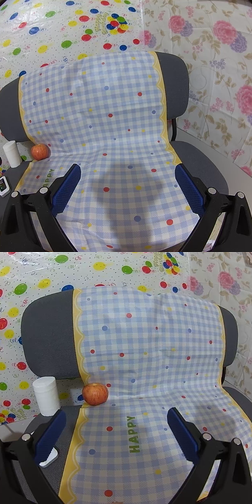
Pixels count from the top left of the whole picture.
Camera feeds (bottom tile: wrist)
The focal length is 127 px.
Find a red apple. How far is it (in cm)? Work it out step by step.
Pixel: (95, 394)
Opposite edges: (82, 396), (108, 390)
Size in pixels = sqrt((108 - 82)**2 + (396 - 390)**2) = 27 px
Actual size ~ 8.0 cm
Distance from the camera = focal length * actual size / size in pixels = 127 * 8.0 / 27 = 37.6 cm
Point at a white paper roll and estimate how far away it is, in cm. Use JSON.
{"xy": [46, 395], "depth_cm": 30.9}
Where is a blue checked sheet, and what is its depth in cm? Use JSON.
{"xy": [148, 360], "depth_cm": 37.8}
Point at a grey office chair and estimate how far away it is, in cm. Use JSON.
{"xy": [47, 336], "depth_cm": 31.4}
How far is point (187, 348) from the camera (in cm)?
38.0
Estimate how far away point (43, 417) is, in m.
0.326
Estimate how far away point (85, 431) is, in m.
0.296
